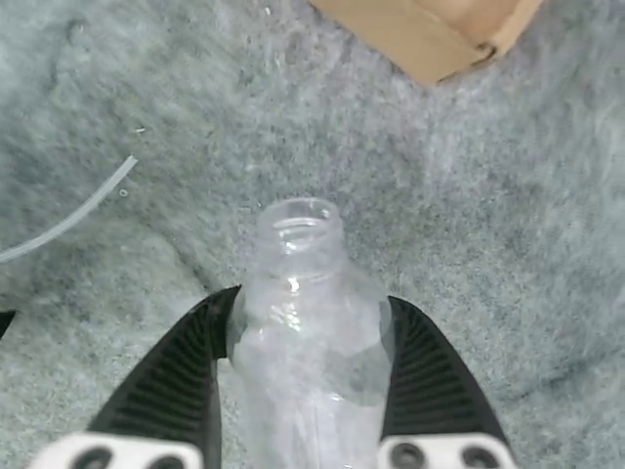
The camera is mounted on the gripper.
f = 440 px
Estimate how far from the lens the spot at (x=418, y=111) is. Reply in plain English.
Seen from the camera, the spot at (x=418, y=111) lies at a depth of 16.5 centimeters.
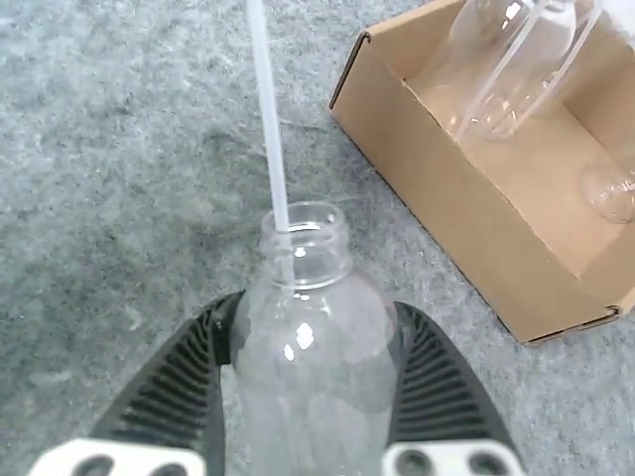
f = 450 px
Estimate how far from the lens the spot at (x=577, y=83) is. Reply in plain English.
Seen from the camera, the spot at (x=577, y=83) lies at a depth of 28.6 centimeters.
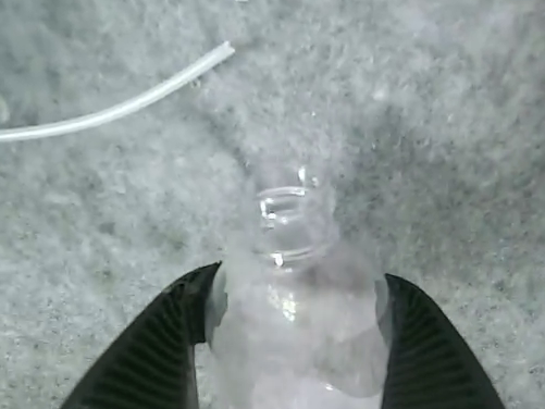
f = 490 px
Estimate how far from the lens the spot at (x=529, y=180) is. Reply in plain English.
Seen from the camera, the spot at (x=529, y=180) lies at a depth of 13.4 centimeters.
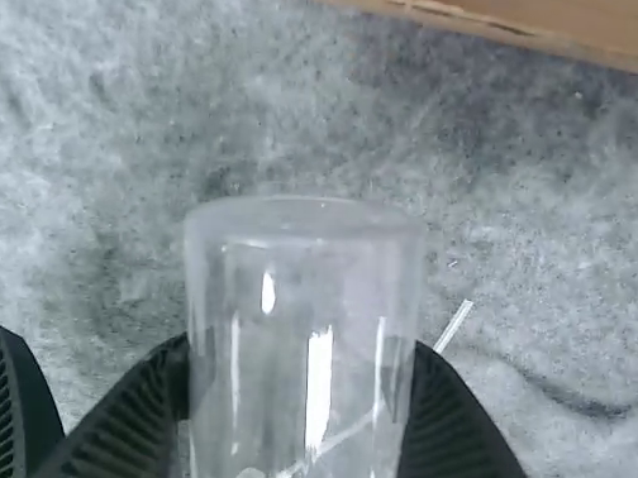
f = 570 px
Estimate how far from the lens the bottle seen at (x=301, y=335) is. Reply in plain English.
Seen from the camera, the bottle seen at (x=301, y=335) lies at a depth of 12.4 centimeters.
